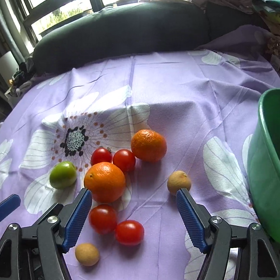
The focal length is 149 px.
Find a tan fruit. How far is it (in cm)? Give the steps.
Position in the image: (179, 182)
Edges: (166, 185), (190, 178)
Size in pixels = sqrt((190 - 166)^2 + (185 - 178)^2) = 25 px
Real size ≈ 2.5 cm
Distance = focal length * real size / size in pixels = 149 * 2.5 / 25 = 14.9 cm
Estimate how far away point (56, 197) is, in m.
0.18
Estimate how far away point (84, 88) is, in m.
0.32
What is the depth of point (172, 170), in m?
0.17
